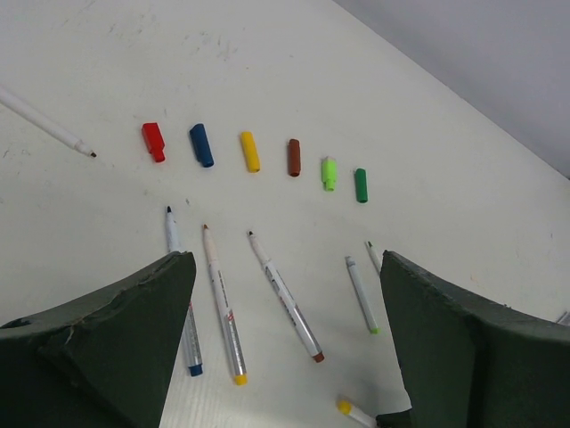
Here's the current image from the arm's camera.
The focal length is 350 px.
Is the dark green cap located at the right of the gripper, in this picture?
yes
how far forward along the tool axis is the pen at (291, 309) relative to the finger tips
In metres, please. Leave out the unit.
0.055
If the end effector travels 0.3 m straight along where it's pointed, does it stop short of the dark green cap?
no
